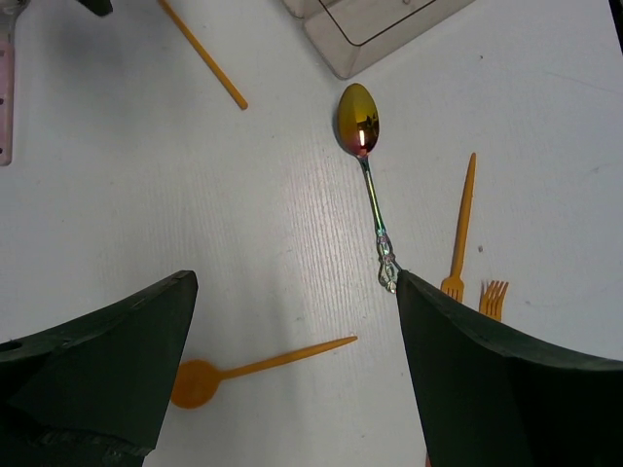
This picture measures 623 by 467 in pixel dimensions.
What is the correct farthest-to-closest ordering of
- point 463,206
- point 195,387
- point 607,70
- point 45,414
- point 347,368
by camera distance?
point 607,70
point 463,206
point 347,368
point 195,387
point 45,414

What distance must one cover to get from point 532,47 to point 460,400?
18.10 inches

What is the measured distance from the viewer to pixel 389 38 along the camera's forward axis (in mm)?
358

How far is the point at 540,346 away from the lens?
7.9cm

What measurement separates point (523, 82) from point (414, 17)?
14.9cm

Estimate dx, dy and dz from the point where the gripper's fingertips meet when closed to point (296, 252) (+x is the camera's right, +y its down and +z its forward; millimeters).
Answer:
(-9, -4, 220)

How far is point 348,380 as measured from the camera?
36.2cm

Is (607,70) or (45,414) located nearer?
(45,414)

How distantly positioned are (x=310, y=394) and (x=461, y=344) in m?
0.298

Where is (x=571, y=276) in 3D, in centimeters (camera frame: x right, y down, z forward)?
(27.2, 3.9, 39.4)

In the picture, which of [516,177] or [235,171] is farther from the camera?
[516,177]

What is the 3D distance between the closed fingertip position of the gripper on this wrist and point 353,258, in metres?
0.230

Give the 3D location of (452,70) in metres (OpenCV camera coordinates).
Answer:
(0.149, -0.180, 0.403)

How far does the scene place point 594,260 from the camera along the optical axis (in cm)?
39.8

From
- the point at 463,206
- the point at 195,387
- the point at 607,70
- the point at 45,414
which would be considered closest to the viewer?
the point at 45,414

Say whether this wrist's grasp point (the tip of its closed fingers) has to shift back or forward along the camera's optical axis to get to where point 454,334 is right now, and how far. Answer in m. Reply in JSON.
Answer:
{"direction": "back", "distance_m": 0.057}

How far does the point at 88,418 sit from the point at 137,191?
31.7cm

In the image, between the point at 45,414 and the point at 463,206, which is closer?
the point at 45,414

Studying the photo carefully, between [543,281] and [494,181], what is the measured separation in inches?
4.55

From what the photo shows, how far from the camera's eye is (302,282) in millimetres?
367

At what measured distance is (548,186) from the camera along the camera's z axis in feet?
1.316

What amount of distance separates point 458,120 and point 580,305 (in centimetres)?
23.2

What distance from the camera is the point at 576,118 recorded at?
411mm

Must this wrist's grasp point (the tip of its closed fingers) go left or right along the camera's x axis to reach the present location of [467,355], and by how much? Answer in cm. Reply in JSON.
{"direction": "right", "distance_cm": 4.1}

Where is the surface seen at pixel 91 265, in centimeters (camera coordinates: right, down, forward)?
(-20.3, 2.4, 34.9)

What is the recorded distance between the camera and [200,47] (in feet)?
1.232

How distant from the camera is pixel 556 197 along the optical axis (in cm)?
40.1
